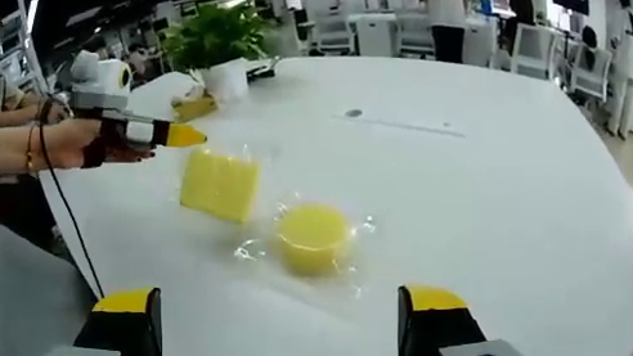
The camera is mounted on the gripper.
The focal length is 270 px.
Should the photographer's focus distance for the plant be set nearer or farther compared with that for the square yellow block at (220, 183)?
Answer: Farther
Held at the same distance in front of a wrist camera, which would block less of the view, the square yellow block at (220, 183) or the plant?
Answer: The square yellow block
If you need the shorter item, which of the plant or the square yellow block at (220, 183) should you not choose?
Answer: The plant
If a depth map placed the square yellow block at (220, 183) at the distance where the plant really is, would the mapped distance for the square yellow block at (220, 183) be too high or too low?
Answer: Too high
